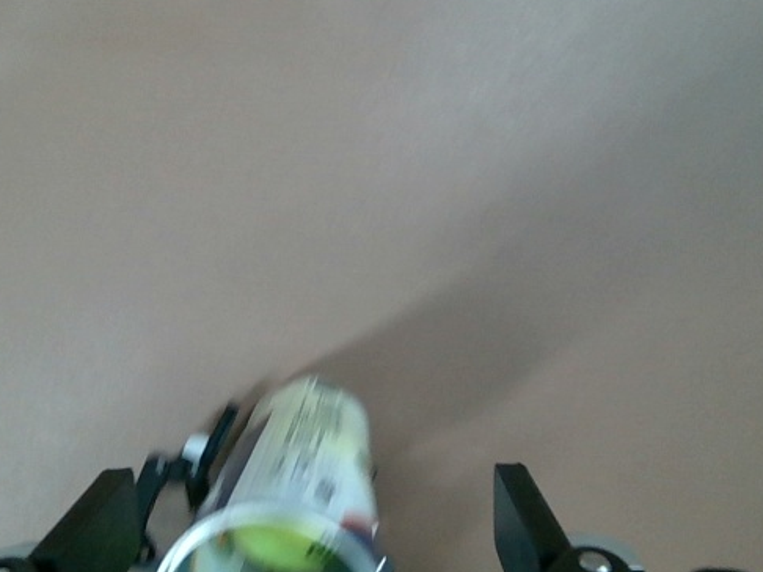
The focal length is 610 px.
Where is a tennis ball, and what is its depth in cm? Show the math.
Position in the image: (281, 550)
Edge pixels: (236, 543), (332, 557)
Size in pixels = √((332 − 236)² + (557 − 543)²) = 97 px
True size ≈ 4.0 cm
Distance = focal length × true size ÷ size in pixels = 610 × 4.0 ÷ 97 = 25.2 cm
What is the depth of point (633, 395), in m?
0.393
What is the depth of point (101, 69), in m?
0.386
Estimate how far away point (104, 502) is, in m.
0.130
